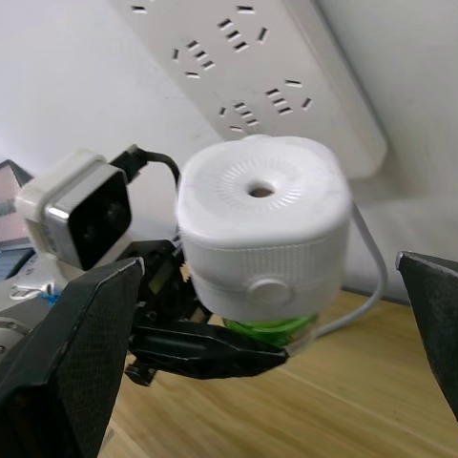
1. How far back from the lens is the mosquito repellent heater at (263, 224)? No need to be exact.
Maybe 10 centimeters.
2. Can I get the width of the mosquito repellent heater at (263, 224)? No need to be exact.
I'd put it at 5 centimeters.
